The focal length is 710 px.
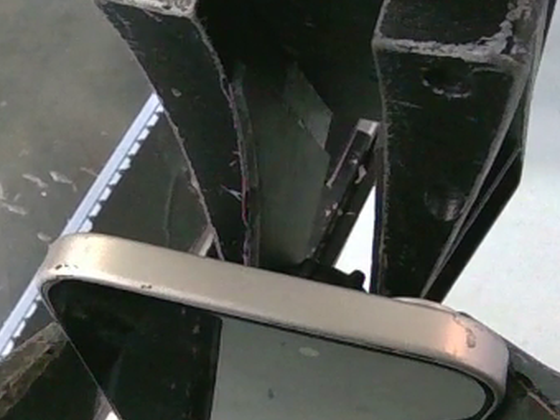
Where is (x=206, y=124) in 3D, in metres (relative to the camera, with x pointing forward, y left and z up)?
(0.142, 0.015, 0.017)

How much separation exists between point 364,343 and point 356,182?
326 millimetres

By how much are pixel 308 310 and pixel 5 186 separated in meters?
0.34

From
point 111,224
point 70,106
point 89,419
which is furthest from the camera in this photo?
point 70,106

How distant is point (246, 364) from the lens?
10.6 centimetres

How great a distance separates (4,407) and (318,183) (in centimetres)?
11.3

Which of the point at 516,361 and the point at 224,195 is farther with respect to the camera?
the point at 224,195

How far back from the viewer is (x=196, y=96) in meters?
0.14

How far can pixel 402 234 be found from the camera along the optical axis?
0.470ft

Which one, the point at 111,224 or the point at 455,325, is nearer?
the point at 455,325

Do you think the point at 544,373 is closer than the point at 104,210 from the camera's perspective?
Yes

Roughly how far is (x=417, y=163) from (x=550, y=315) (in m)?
0.29

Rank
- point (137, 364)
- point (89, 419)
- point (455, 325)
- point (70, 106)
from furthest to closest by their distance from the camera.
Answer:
point (70, 106) > point (89, 419) > point (137, 364) > point (455, 325)

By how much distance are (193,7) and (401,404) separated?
69mm

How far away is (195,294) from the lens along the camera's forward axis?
9.5cm

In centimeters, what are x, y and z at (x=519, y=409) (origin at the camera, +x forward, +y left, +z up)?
(9.8, -3.4, -2.8)

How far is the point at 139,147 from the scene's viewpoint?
413 millimetres

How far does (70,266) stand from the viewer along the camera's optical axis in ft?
0.32

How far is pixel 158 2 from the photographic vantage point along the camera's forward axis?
114 mm

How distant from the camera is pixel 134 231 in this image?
0.39 metres

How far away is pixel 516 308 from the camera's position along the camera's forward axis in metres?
0.39

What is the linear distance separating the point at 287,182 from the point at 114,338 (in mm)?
69

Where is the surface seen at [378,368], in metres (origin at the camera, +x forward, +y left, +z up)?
(0.097, -0.013, -0.022)
